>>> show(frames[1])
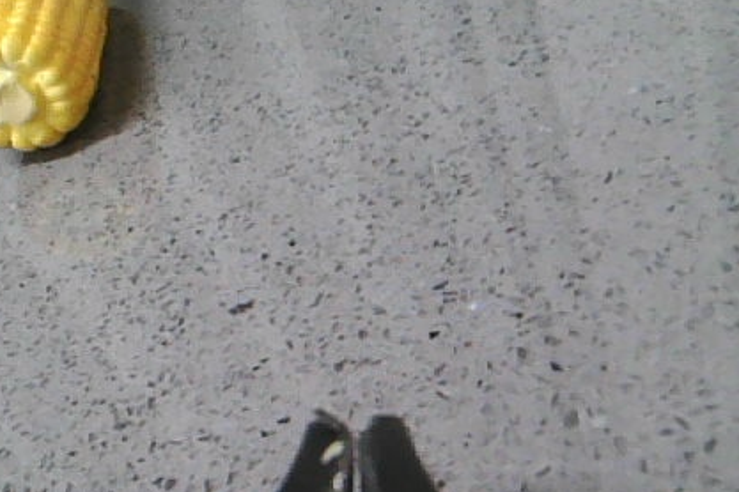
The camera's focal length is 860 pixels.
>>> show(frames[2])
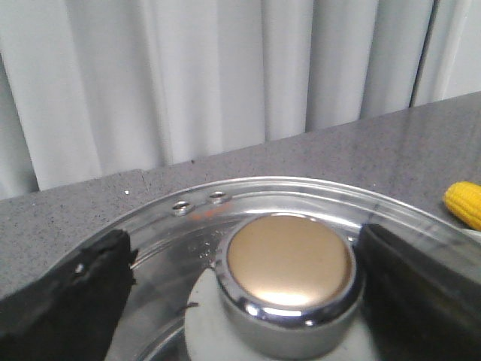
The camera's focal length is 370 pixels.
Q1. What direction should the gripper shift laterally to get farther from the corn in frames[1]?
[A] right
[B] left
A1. A

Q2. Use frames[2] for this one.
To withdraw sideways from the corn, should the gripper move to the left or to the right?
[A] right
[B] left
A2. B

